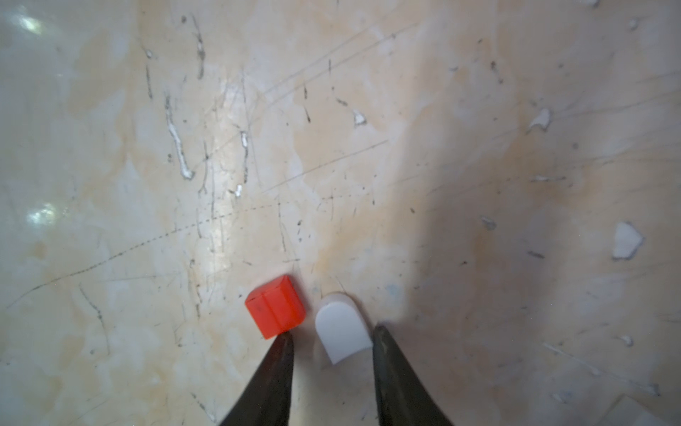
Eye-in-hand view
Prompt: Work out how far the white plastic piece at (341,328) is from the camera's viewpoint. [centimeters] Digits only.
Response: 9.2

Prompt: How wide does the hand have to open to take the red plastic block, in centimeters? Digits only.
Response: 1.8

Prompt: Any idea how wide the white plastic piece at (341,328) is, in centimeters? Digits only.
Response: 1.8

